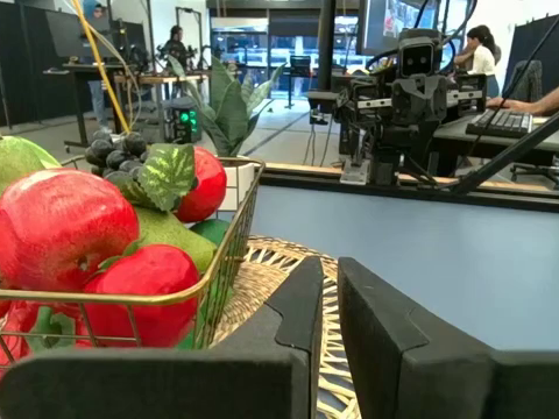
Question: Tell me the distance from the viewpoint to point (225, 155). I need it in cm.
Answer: 63.3 centimetres

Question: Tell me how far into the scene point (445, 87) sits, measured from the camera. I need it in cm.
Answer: 52.6 centimetres

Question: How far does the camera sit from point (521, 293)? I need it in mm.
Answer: 411 millimetres

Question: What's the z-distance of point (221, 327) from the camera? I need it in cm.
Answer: 34.2 centimetres

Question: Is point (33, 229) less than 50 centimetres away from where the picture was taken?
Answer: yes

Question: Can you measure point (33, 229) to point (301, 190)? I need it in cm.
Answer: 55.8 centimetres

